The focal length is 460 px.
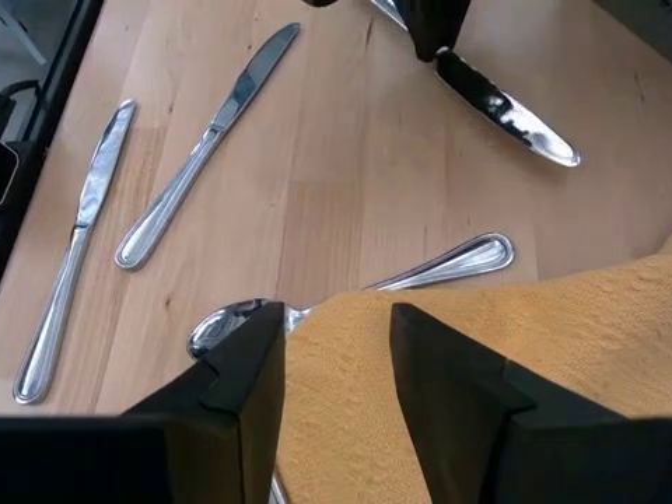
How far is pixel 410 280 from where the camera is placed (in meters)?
0.252

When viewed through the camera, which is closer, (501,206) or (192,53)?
(501,206)

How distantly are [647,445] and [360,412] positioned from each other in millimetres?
170

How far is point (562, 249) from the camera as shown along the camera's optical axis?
253 mm

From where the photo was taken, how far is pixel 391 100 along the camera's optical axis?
302mm

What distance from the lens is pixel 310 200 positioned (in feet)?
0.915

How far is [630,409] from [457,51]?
23.4 cm

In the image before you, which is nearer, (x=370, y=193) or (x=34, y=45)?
(x=370, y=193)

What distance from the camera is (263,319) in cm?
9.2

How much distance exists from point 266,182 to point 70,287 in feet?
0.456

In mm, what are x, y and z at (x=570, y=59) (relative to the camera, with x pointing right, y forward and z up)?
(148, 300, 122)

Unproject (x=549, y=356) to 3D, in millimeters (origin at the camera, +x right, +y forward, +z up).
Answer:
(94, 209, -46)

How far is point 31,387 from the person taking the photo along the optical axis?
0.806 ft

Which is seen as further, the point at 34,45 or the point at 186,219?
the point at 34,45

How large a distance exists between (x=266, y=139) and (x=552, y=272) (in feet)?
0.618

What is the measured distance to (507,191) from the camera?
26.9cm

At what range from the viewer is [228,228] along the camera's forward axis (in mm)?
277

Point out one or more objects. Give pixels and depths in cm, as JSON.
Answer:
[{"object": "yellow cloth", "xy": [578, 349], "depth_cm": 20.5}]
